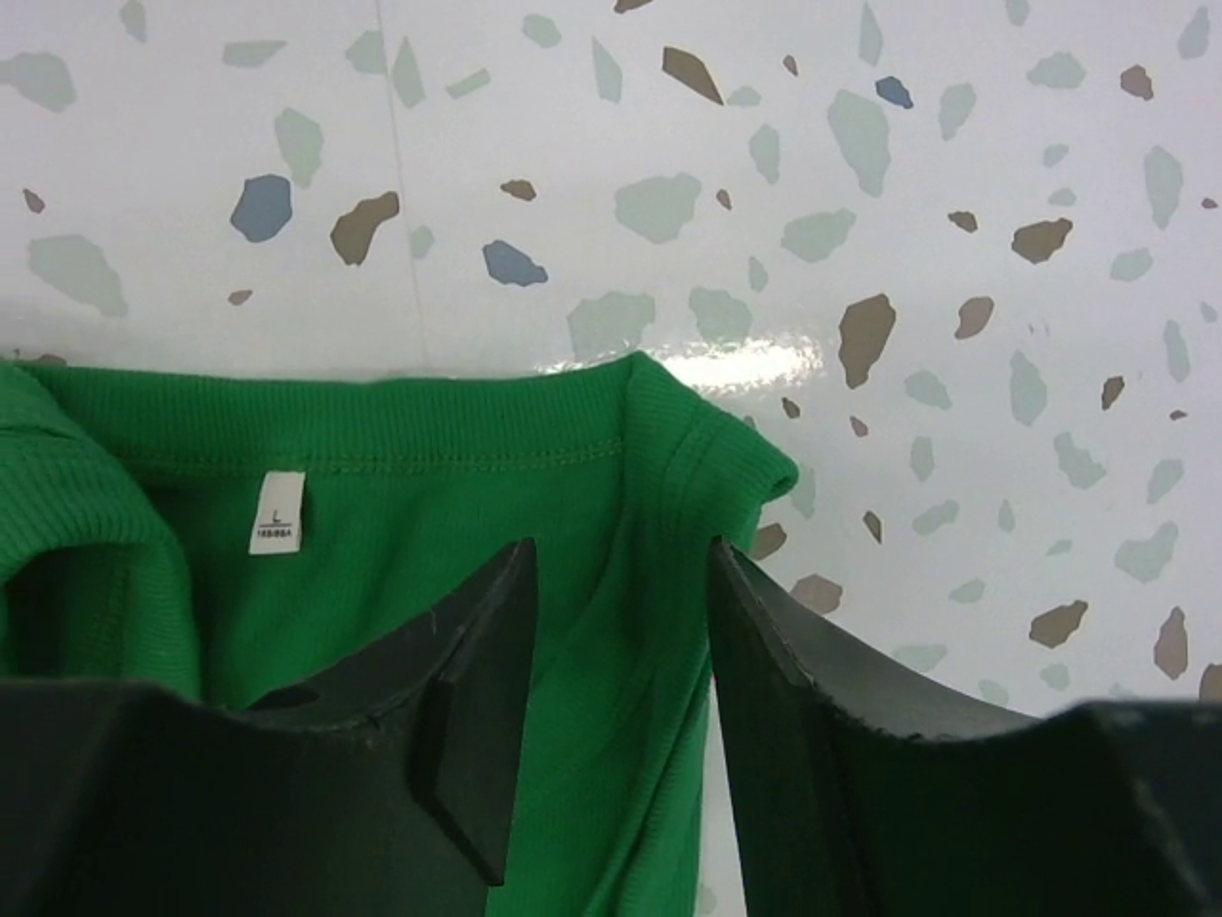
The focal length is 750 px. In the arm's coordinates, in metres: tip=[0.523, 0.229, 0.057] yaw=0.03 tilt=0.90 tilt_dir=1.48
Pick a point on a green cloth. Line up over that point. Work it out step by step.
Green cloth: pixel (634, 501)
Spot straight below the gripper: (597, 545)
Error right in the image ≈ 0.008 m
Error up in the image ≈ 0.011 m
Image right, in the arm's axes = (cos(yaw), sin(yaw)) = (cos(0.03), sin(0.03)) = (1.000, 0.030)
Image up, in the arm's axes = (-sin(yaw), cos(yaw)) = (-0.030, 1.000)
Move = error right × image right + error up × image up = 0.008 × (1.000, 0.030) + 0.011 × (-0.030, 1.000) = (0.008, 0.011) m
Target = tip + move = (0.523, 0.229) + (0.008, 0.011) = (0.531, 0.240) m
Distance to move = √(0.008² + 0.011²) = 0.014 m
Already lined up (within 0.02 m)? 0.014 < 0.02, so yes
